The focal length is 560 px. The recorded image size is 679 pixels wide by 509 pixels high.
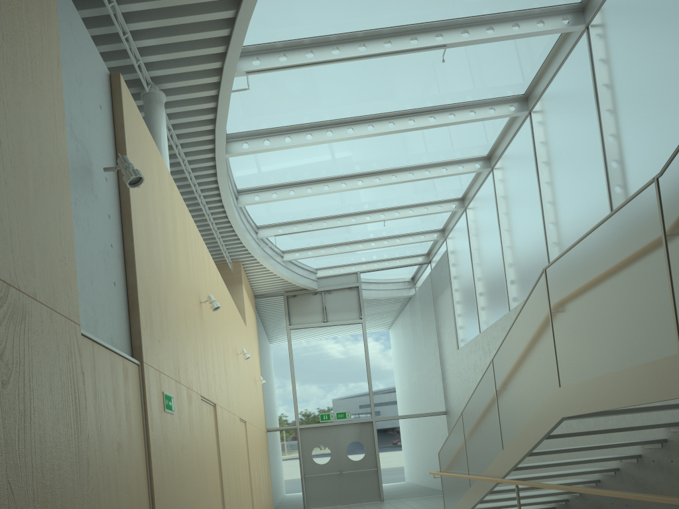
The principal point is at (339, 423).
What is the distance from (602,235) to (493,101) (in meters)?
5.56

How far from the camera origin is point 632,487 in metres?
6.46

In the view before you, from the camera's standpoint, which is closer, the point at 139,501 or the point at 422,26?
the point at 139,501

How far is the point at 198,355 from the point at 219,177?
3409 mm

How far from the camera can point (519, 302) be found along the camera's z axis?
9297 mm

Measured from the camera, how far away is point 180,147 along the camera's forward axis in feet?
23.2

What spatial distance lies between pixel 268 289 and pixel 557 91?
8440 mm

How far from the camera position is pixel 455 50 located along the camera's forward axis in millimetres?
6892

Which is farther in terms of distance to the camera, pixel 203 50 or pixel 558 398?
pixel 203 50

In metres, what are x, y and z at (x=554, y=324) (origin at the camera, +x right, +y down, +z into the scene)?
(1.76, -0.81, 4.60)

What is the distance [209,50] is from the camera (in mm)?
5471

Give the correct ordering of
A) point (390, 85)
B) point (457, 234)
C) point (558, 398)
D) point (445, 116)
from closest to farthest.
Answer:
1. point (558, 398)
2. point (390, 85)
3. point (445, 116)
4. point (457, 234)

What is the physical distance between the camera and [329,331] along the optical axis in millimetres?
14782

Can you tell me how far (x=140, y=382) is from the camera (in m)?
3.81

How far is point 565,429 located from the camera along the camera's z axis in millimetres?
8013

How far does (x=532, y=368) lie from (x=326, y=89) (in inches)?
186

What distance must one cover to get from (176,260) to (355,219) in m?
7.04

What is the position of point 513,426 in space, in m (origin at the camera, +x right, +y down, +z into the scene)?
(1.78, 0.04, 5.75)

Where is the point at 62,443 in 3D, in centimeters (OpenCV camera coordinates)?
(-121, 9, 246)

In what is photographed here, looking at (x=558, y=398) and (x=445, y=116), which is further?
(x=445, y=116)

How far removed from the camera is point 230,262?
11.7 meters

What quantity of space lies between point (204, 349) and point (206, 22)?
10.2 ft

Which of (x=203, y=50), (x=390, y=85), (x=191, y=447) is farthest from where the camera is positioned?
(x=390, y=85)
